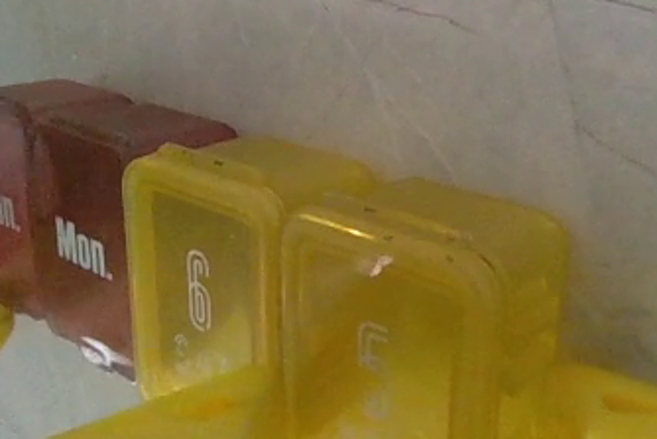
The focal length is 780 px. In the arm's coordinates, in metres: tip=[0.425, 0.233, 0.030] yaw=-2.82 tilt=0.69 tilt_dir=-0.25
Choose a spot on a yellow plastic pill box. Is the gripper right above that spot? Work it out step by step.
Yellow plastic pill box: pixel (419, 284)
Spot straight below the gripper: (412, 406)
Error right in the picture ≈ 0.006 m
Error up in the picture ≈ 0.019 m
Picture right, in the arm's axes = (cos(yaw), sin(yaw)) = (cos(-2.82), sin(-2.82)) = (-0.949, -0.316)
Picture up, in the arm's axes = (-sin(yaw), cos(yaw)) = (0.316, -0.949)
Move = error right × picture right + error up × picture up = 0.006 × (-0.949, -0.316) + 0.019 × (0.316, -0.949) = (0.000, -0.020) m
Goal = tip + move = (0.425, 0.233) + (0.000, -0.020) = (0.425, 0.213) m
Length of the move = √(0.000² + (-0.020)²) = 0.02000 m
Lined up (within 0.02 m)? 0.02000 ≥ 0.02, so no
